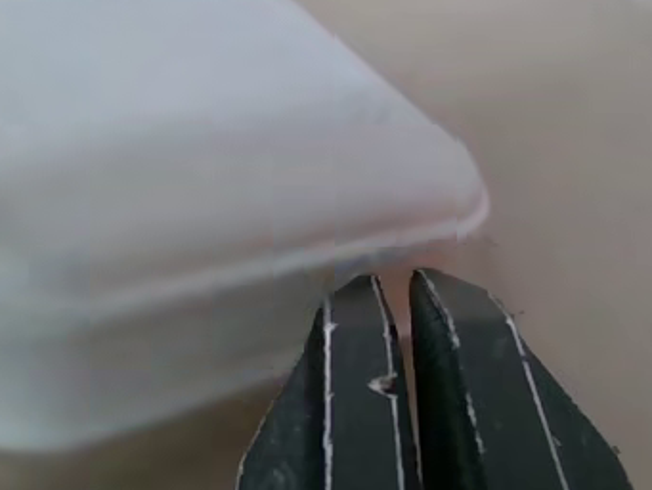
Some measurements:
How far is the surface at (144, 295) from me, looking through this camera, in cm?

9.0 cm

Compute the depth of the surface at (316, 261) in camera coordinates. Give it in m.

0.096 m

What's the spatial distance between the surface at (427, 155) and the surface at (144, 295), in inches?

2.0 in

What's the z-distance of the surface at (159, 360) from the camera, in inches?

3.7 in

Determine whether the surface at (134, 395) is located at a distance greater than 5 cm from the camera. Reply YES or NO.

YES

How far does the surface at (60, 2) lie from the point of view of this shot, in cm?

12.1 cm

